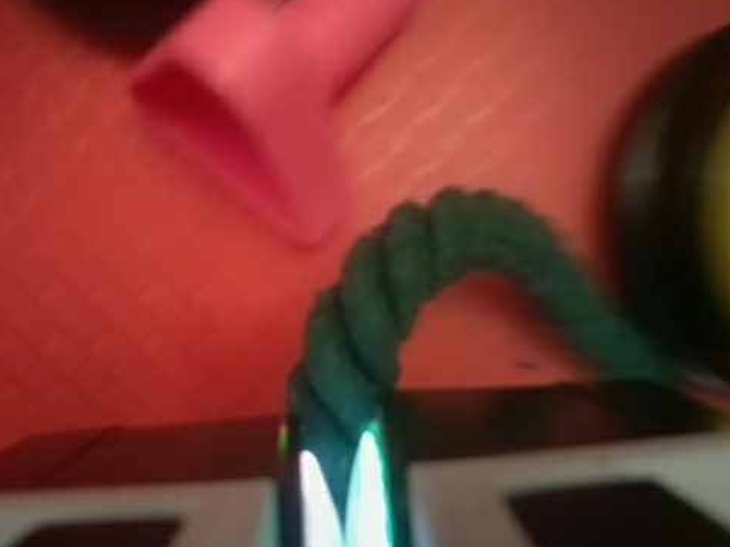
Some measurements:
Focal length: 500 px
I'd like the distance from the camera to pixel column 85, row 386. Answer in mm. 111 millimeters or so.
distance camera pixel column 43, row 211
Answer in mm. The camera is 109 millimeters from pixel column 43, row 211.
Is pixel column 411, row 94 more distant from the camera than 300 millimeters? no
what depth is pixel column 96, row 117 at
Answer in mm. 108 millimeters.
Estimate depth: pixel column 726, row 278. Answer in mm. It's roughly 90 millimeters from the lens.
